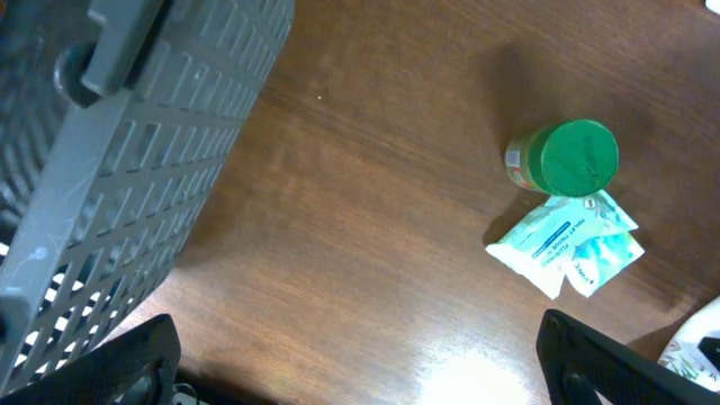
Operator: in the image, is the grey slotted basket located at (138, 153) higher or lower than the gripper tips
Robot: higher
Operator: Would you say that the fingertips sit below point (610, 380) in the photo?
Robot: no
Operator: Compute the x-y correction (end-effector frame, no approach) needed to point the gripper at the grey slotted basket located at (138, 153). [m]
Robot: left by 0.111 m and up by 0.015 m
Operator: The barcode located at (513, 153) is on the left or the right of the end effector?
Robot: right
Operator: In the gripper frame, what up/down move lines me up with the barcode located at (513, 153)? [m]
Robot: down by 0.042 m
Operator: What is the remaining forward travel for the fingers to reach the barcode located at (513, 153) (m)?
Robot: about 0.276 m
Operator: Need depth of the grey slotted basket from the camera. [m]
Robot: about 0.181 m
